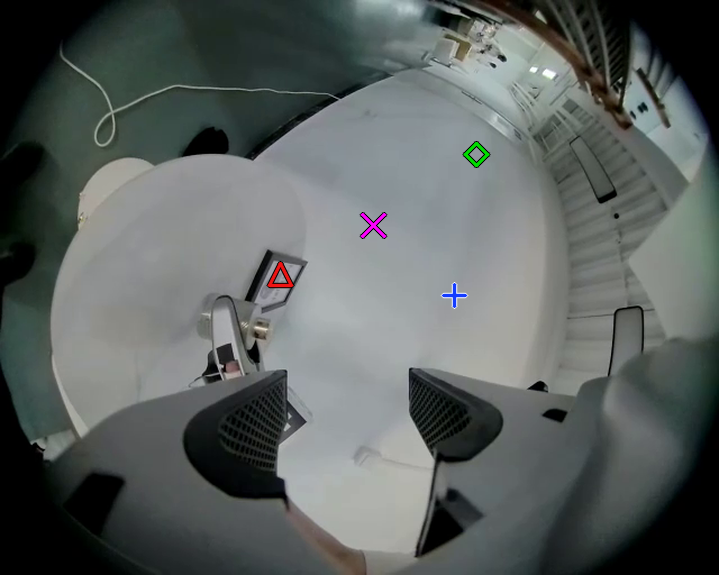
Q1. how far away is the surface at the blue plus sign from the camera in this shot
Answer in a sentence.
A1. That's 707 millimeters.

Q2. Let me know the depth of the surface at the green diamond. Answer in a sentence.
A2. It's roughly 963 millimeters from the lens.

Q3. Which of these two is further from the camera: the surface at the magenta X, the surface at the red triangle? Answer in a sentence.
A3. The surface at the magenta X is more distant.

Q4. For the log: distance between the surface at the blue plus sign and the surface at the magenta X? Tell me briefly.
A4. Close to 485 millimeters.

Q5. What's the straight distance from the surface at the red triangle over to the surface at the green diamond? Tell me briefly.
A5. 1614 millimeters or so.

